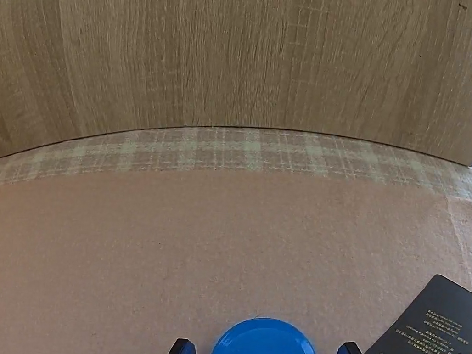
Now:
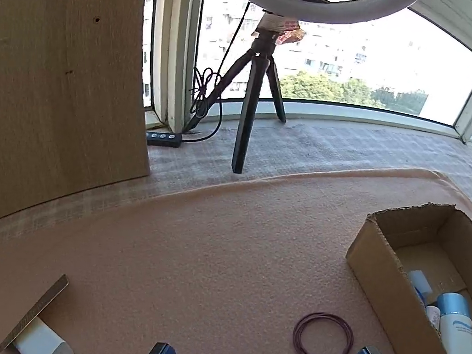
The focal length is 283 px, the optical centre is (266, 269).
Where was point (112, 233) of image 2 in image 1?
[471, 232]
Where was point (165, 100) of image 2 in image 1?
hidden
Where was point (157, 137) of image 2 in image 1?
hidden
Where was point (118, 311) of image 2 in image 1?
out of view
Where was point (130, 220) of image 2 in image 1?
out of view
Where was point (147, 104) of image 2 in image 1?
hidden
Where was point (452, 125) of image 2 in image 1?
out of view
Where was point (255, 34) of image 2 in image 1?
out of view
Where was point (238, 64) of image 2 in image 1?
out of view
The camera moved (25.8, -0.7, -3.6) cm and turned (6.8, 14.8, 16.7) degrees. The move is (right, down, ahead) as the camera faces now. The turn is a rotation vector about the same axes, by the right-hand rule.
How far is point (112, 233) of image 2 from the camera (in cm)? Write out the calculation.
Same point in image 1: (471, 232)
Lens distortion: too large to triangulate
Depth ≈ 25.7 cm
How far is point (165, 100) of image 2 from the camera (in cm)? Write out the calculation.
Same point in image 1: hidden, so can't triangulate
Depth ≈ 34.9 cm
